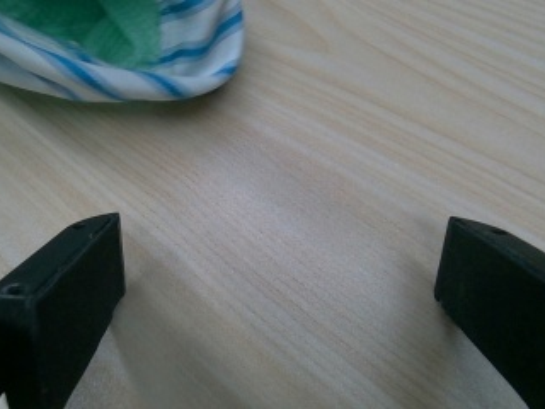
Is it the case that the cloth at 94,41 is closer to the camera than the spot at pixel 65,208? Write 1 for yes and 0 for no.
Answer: 0
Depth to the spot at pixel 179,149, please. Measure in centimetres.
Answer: Around 12 centimetres.
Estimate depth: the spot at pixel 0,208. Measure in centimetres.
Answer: Around 11 centimetres.
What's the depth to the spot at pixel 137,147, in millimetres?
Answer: Around 120 millimetres.
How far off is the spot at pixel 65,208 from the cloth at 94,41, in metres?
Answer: Around 0.07 metres.
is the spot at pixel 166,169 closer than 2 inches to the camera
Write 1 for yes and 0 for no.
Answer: 0
